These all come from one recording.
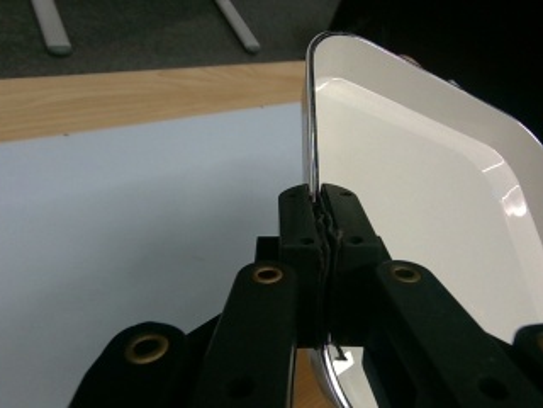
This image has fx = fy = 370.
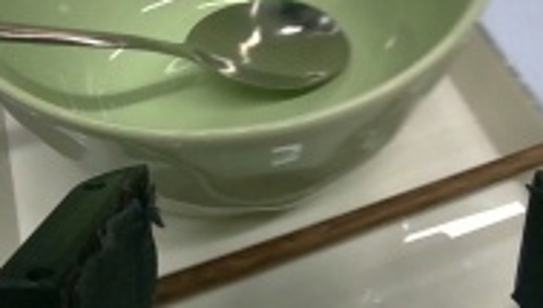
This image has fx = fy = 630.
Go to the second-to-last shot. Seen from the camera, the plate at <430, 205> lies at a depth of 0.203 m.
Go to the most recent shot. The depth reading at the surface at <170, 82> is 0.184 m.
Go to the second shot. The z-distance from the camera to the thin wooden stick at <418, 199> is 0.168 m.
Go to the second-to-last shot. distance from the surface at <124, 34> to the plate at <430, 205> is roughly 1.472 m
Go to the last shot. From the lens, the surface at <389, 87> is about 0.106 m away.
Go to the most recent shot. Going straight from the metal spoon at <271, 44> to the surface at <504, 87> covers 0.067 m.
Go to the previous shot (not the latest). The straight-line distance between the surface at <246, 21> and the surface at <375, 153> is 1.718 m.
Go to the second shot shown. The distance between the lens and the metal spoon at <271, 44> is 0.182 m.
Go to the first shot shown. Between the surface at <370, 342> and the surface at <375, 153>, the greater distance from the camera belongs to the surface at <375, 153>.
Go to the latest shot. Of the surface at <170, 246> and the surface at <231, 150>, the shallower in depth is the surface at <231, 150>.
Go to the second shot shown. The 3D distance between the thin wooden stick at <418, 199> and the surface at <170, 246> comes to 0.067 m.
